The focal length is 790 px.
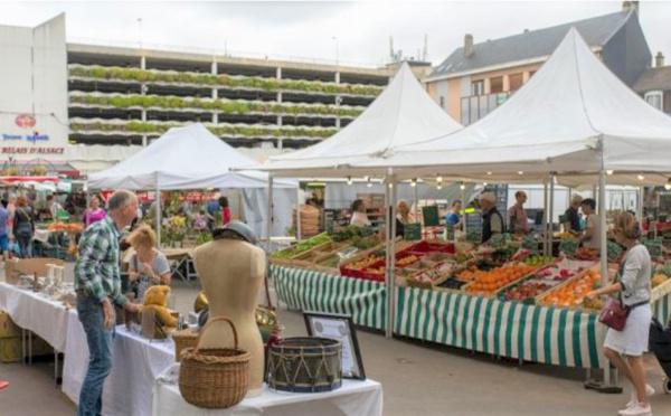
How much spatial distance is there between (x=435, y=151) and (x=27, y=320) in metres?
4.49

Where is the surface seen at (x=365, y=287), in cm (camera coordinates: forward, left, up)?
(993, -37, -100)

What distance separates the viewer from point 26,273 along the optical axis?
833 centimetres

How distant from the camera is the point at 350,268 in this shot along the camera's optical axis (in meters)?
10.4

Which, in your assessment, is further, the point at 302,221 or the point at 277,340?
the point at 302,221

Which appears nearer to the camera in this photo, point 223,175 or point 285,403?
point 285,403

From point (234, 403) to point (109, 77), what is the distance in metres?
75.8

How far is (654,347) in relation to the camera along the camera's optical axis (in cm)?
693

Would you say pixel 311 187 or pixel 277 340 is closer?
pixel 277 340

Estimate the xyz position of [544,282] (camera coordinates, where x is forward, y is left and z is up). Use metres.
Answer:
(8.34, -2.19, -0.78)

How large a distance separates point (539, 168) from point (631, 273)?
214 centimetres

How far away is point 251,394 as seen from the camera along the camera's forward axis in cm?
370

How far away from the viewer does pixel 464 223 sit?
62.8ft

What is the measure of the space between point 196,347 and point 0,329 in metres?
5.37

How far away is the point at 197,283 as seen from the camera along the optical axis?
15.2 m

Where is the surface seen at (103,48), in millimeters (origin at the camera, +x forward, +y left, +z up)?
(76938, 22459, 15424)

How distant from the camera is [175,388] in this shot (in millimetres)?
3814

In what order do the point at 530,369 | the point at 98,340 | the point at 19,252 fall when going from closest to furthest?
the point at 98,340 → the point at 530,369 → the point at 19,252

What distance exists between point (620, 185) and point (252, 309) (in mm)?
12588

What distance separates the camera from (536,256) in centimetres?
938

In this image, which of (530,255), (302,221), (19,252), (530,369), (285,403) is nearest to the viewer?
(285,403)

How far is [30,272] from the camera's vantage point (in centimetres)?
835

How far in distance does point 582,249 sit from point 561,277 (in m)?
1.38
